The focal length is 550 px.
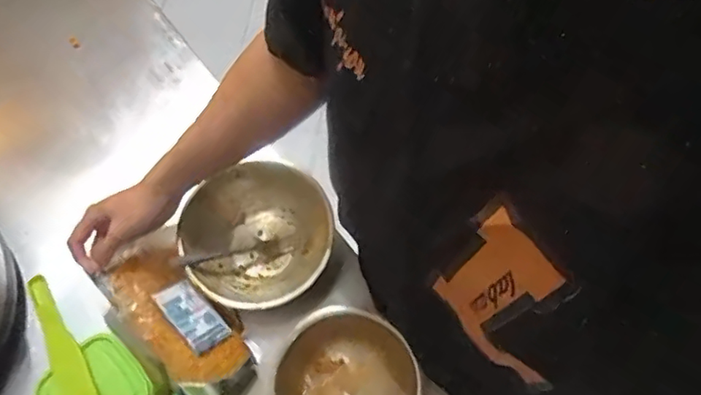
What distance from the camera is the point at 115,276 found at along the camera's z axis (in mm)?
651

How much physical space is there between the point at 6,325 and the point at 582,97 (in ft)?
2.325

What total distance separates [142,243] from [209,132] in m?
0.199

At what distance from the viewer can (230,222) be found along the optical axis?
0.763 metres

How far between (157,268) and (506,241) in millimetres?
532

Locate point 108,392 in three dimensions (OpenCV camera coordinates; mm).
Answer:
(-241, 193, 551)

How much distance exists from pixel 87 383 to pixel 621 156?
0.525 metres

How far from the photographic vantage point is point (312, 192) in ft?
2.563

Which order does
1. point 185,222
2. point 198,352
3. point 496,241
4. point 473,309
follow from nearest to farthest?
1. point 496,241
2. point 473,309
3. point 198,352
4. point 185,222

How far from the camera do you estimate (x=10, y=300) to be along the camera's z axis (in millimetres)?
704

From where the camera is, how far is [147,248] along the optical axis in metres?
0.699

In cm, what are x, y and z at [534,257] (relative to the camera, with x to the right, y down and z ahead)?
(8.0, 2.6, 24.2)

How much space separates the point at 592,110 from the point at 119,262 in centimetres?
54.3

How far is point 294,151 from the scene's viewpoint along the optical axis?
0.788m

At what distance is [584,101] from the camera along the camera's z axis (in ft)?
1.399

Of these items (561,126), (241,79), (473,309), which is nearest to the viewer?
(473,309)

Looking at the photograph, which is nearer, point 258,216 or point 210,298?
point 210,298

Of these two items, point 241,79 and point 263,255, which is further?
point 263,255

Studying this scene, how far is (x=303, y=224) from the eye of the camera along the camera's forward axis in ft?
2.533

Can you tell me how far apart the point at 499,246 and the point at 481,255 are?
0.060 feet

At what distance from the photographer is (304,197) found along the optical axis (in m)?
0.780

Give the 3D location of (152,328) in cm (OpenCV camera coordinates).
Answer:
(-22.8, 15.1, 63.8)

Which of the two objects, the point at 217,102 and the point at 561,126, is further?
the point at 217,102
